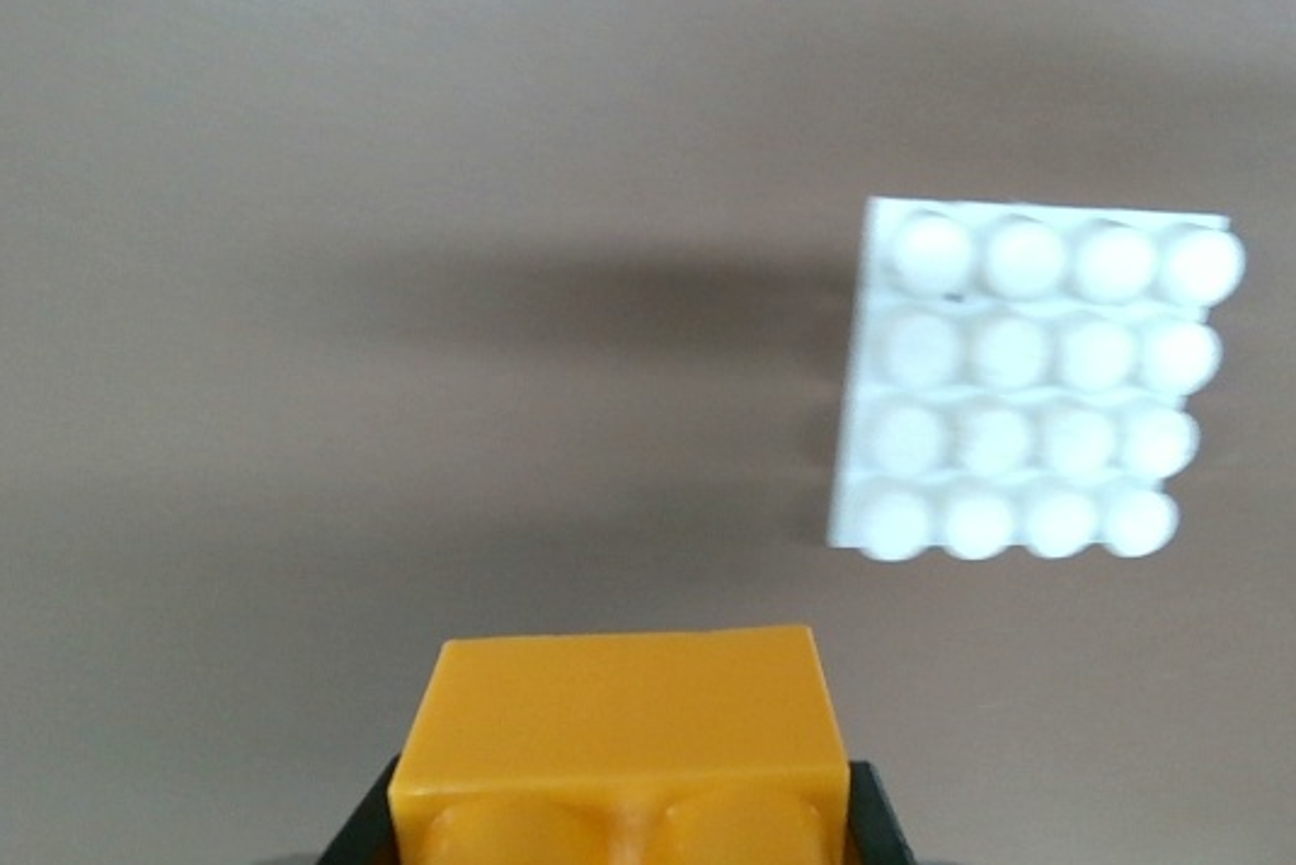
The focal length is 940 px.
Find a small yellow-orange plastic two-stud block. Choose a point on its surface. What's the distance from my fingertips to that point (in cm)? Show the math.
Where the fingertips would meet: at (634, 799), depth ≈ 16.4 cm
Small yellow-orange plastic two-stud block: at (601, 791), depth ≈ 12.7 cm
Forward = object depth - fingertip depth = 12.7 - 16.4 = -3.7 cm
Right of the fingertips ≈ -0.2 cm
Down from the fingertips ≈ -1.5 cm
Total distance = sqrt(forward^2 + right^2 + down^2) = sqrt((-3.7)^2 + (-0.2)^2 + (-1.5)^2) = 4.0 cm
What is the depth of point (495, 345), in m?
0.312
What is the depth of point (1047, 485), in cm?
33.5
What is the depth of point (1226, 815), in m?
0.440
